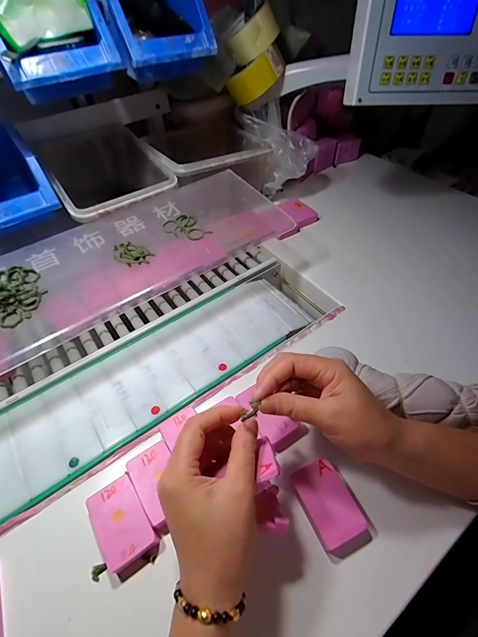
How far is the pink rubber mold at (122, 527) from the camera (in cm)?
30.1
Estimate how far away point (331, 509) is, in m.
0.29
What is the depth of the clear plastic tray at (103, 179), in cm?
53.9
